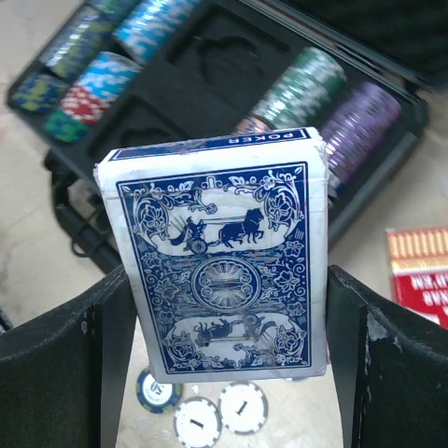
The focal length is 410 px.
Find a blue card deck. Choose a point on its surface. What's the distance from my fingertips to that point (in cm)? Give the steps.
Where the fingertips would meet: at (230, 272), depth: about 15.0 cm
Blue card deck: at (215, 201), depth: about 11.4 cm
Forward = object depth - fingertip depth = 11.4 - 15.0 = -3.6 cm
Right of the fingertips: about -0.4 cm
Down from the fingertips: about -2.4 cm
Total distance = sqrt(forward^2 + right^2 + down^2) = sqrt((-3.6)^2 + (-0.4)^2 + (-2.4)^2) = 4.3 cm
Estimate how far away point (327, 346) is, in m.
0.137
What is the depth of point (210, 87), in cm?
33.2
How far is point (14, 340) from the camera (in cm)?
8.0
